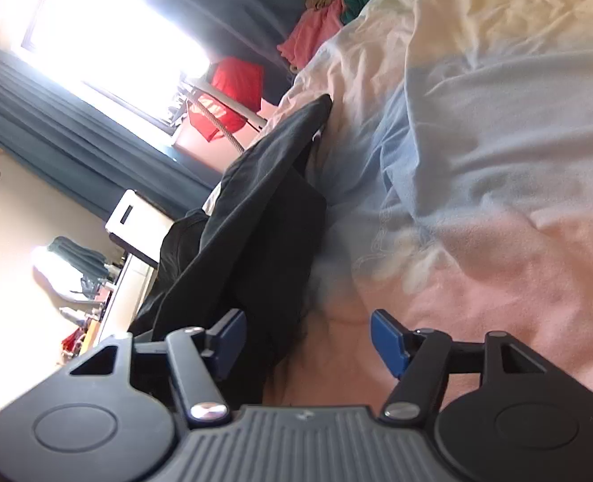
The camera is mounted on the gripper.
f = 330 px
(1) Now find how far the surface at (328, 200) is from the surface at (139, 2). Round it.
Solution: about 180 centimeters
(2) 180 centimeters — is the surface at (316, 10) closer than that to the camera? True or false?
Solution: true
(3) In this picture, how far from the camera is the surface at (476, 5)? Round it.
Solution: about 32 centimeters
